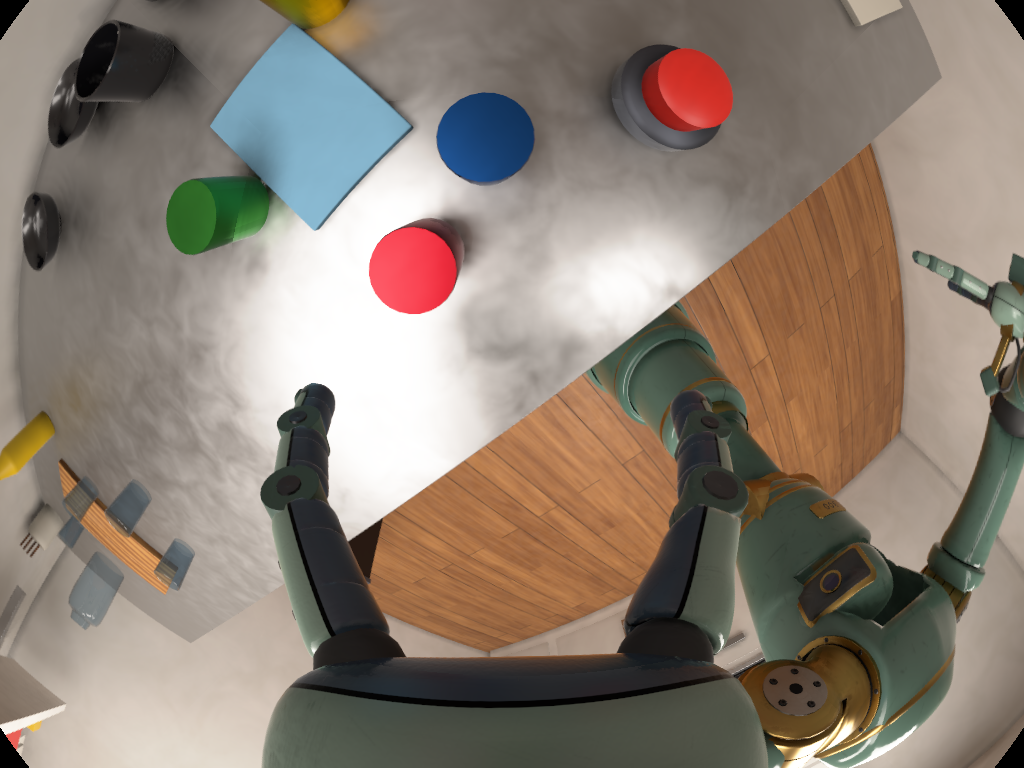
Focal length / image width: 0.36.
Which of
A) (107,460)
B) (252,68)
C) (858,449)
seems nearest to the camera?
(252,68)

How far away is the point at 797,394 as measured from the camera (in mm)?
1614

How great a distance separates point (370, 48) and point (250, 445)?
19.18 inches

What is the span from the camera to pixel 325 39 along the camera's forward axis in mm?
204

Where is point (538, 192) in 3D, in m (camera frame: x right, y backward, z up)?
(0.024, -0.300, 0.170)

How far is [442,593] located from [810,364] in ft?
8.719

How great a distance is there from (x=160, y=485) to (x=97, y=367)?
248 millimetres

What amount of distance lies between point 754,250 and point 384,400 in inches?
59.85

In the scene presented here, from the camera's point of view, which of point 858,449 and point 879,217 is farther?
point 858,449

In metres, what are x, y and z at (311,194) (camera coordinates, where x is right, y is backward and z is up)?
(-0.181, -0.271, 0.171)

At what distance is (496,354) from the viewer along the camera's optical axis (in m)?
0.376

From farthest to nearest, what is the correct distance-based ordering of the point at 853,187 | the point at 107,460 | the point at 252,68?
the point at 853,187, the point at 107,460, the point at 252,68

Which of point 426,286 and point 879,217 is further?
point 879,217

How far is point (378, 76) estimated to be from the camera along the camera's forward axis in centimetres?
23.3

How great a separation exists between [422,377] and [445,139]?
0.791 ft

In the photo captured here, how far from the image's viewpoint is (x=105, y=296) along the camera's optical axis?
0.282 metres

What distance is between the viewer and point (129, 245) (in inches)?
10.29

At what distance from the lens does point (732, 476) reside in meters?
0.060

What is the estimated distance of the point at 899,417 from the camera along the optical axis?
1.864 metres

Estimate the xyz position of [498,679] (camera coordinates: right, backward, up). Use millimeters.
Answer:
(-1, -27, -27)

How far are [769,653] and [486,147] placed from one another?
52.6 cm

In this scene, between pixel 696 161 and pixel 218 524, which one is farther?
pixel 218 524

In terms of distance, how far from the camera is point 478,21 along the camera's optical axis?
214mm
